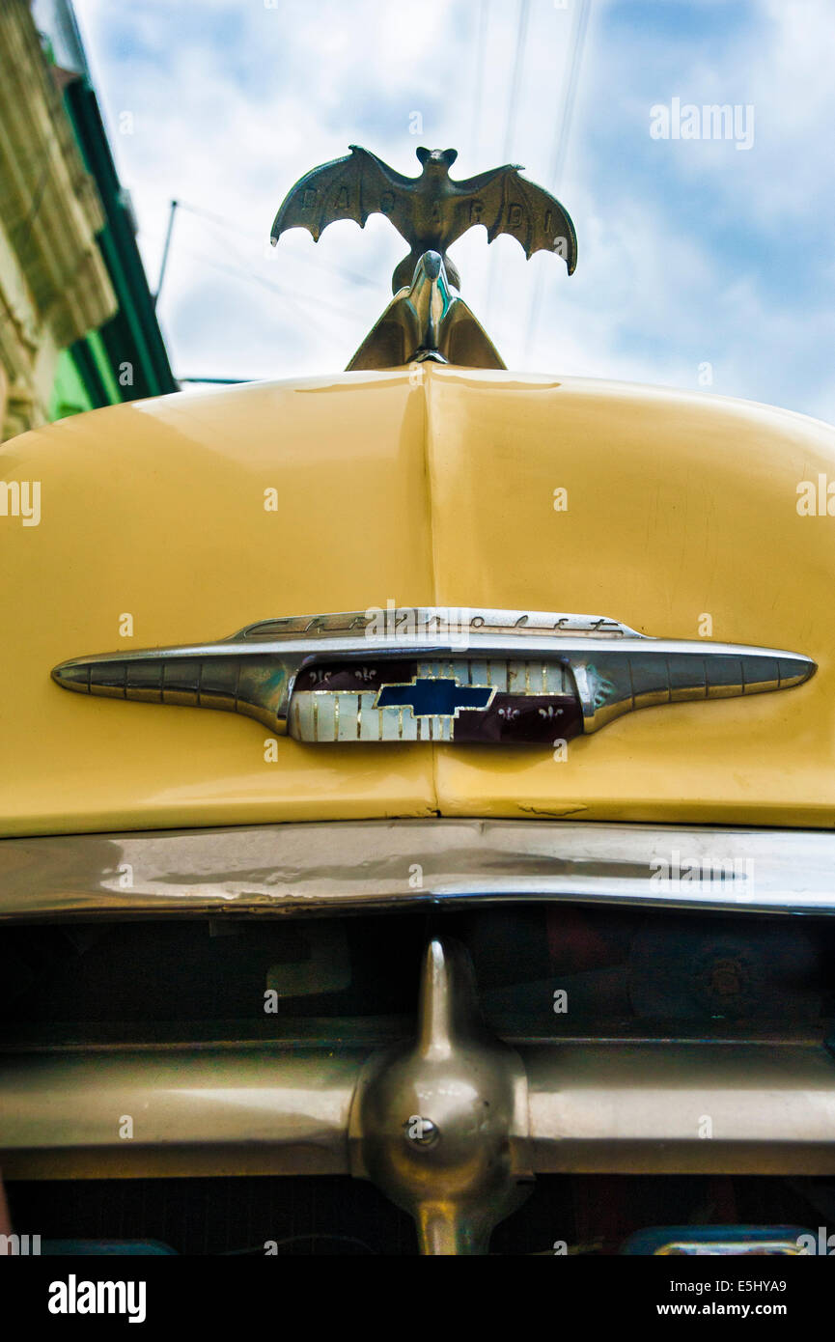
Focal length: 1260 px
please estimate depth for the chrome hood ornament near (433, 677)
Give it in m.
0.728 m
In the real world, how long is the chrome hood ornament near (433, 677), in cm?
44.5 cm
